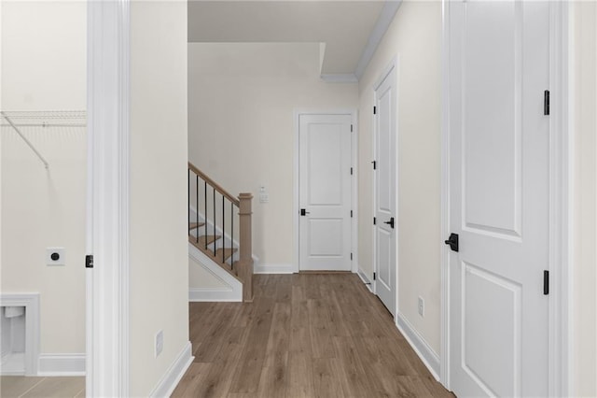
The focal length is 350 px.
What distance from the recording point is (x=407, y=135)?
2.88 m

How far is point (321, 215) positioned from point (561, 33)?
4209 millimetres

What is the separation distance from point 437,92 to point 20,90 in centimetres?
274

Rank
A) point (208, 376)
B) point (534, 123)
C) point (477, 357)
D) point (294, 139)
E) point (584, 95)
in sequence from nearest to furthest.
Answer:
point (584, 95) → point (534, 123) → point (477, 357) → point (208, 376) → point (294, 139)

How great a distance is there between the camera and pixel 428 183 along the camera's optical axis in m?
2.39

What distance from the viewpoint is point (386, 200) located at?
356cm

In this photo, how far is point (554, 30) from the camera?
1204mm

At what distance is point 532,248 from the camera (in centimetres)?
134

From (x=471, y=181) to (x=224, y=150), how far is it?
404cm

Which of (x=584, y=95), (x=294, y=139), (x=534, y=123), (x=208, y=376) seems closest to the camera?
(x=584, y=95)

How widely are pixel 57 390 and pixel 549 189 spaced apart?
2793 millimetres

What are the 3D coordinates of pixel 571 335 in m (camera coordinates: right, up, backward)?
(0.91, -0.45, -1.16)

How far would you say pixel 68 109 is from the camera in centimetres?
233

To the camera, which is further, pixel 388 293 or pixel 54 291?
pixel 388 293

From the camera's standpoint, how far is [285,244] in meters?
5.25

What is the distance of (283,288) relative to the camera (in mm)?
4402

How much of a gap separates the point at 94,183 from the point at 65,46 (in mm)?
1448

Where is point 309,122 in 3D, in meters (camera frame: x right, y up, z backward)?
(0.16, 1.15, -5.27)

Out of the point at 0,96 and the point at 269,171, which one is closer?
the point at 0,96

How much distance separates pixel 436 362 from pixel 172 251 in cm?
180

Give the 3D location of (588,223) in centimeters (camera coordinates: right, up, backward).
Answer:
(92, -8, -111)

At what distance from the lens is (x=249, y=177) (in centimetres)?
524

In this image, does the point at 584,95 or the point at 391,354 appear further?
the point at 391,354
